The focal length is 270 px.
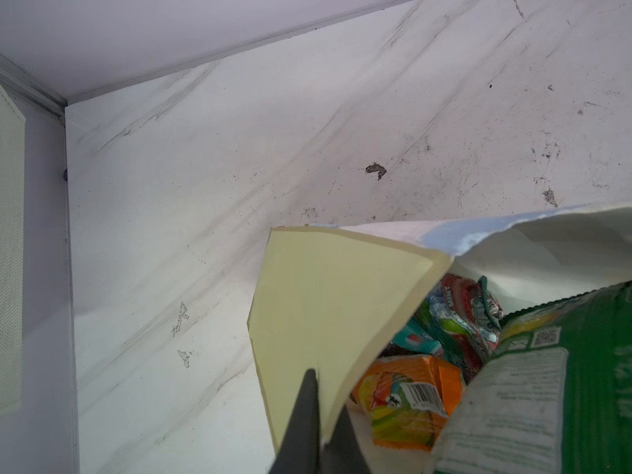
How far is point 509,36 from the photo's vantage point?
1.433ft

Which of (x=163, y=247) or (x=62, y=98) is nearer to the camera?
(x=163, y=247)

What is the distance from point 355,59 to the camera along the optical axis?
0.461 meters

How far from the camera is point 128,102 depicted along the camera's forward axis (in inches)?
19.60

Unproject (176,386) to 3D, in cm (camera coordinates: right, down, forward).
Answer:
(-20.6, 20.7, 40.0)

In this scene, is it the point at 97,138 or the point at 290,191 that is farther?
the point at 97,138

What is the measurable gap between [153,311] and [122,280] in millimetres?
73

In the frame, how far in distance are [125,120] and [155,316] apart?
0.336 metres

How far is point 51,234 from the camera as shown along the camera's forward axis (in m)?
0.449

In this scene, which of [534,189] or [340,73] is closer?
[534,189]

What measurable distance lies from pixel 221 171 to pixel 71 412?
40.8cm

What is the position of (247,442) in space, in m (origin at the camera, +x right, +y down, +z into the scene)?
(-0.095, 0.267, 0.376)

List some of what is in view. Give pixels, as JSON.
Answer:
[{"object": "orange packet", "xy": [408, 402]}]

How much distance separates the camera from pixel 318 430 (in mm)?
73

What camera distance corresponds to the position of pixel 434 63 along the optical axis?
444mm

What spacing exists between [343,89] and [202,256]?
1.150 feet

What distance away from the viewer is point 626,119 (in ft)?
1.291

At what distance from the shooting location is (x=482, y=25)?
44.6 cm
